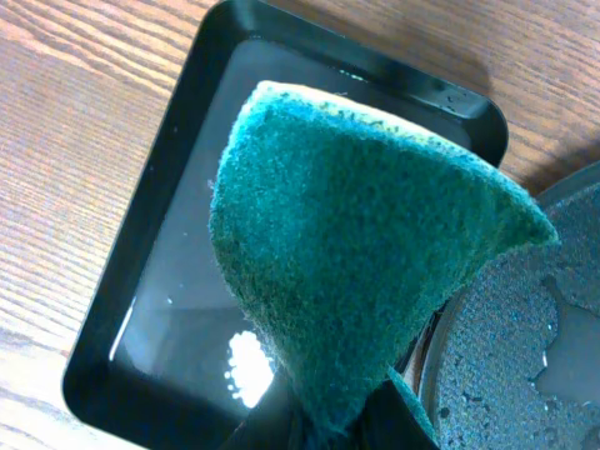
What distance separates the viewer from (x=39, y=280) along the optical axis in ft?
0.96

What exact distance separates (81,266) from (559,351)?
0.33 metres

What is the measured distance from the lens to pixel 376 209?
0.206 ft

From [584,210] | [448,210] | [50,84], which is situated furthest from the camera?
[50,84]

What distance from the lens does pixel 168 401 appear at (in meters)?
0.29

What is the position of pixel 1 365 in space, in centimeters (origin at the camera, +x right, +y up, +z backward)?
(-20.8, -9.9, -29.8)

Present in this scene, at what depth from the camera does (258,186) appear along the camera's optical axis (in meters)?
0.07

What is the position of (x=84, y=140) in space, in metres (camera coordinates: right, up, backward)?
(-0.145, 0.057, -0.283)

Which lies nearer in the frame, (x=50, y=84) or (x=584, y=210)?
(x=584, y=210)

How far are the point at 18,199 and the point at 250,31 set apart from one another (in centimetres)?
19.4

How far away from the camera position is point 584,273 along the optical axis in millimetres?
256

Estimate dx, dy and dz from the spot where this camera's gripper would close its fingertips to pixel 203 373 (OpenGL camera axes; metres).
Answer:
(-0.073, -0.068, -0.190)

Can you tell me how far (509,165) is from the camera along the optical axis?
26.0 centimetres

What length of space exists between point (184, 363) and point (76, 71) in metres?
0.21

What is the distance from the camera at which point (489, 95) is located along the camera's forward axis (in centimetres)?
25.8

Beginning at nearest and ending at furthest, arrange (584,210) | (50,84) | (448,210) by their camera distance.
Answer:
(448,210) < (584,210) < (50,84)

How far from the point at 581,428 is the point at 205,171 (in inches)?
12.21

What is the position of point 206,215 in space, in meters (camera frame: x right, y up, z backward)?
(-0.062, 0.006, -0.277)

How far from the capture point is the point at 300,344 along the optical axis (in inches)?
2.66

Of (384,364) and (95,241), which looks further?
(95,241)

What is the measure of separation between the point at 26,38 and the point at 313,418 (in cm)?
32.4

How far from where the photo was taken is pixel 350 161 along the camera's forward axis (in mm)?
63

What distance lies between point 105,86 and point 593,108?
1.067 ft

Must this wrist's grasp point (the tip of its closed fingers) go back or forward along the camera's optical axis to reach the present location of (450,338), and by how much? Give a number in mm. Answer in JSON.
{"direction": "forward", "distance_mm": 170}

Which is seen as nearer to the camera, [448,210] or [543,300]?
[448,210]

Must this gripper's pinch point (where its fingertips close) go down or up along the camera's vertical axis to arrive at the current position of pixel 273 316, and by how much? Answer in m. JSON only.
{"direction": "up", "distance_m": 0.018}

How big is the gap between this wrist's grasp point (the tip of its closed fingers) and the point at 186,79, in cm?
20.1
